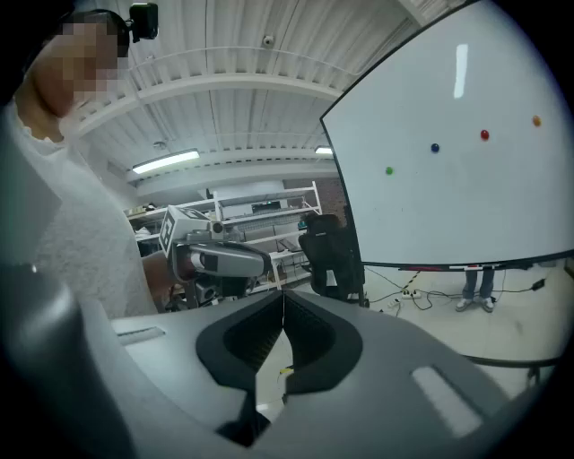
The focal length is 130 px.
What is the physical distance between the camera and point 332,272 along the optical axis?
115.2 centimetres

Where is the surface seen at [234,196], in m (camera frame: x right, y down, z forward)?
(-0.921, -0.539, 2.277)

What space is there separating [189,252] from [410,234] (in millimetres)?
683

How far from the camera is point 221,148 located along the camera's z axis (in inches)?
85.90

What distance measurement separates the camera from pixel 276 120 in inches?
73.36

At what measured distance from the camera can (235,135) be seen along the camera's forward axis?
198.4 centimetres

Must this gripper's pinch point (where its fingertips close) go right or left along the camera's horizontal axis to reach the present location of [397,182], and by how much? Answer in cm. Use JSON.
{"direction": "right", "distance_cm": 45.6}

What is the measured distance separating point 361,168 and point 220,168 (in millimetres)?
2949

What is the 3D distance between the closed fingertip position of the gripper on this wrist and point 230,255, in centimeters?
7.6

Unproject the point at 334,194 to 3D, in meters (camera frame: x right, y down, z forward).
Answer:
(1.681, -1.176, 4.582)

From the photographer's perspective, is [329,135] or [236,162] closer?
[329,135]

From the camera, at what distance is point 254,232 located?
3669 millimetres

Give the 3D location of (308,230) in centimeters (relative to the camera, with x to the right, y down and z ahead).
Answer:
(20.9, 3.4, 125.6)

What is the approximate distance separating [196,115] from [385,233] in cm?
240.7

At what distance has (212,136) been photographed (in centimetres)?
182.6

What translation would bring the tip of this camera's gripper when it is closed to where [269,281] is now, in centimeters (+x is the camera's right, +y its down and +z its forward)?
(-31.1, 96.6, 229.7)

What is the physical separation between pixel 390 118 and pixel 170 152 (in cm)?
297.9

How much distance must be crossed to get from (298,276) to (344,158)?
7.609 feet

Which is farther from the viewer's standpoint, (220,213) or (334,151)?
(220,213)

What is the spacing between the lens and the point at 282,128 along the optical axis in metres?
2.078

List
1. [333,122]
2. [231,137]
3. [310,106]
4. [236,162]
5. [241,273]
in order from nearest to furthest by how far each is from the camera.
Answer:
[241,273] → [333,122] → [310,106] → [231,137] → [236,162]

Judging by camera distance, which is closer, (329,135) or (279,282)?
(329,135)

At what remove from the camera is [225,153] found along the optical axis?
7.608 feet

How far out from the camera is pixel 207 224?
0.211 metres

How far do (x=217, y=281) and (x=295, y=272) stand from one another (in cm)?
254.7

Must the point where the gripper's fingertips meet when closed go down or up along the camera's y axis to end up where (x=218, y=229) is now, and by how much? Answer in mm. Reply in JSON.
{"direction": "up", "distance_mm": 48}

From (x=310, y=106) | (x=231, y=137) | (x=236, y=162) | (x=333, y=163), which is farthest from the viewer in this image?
(x=333, y=163)
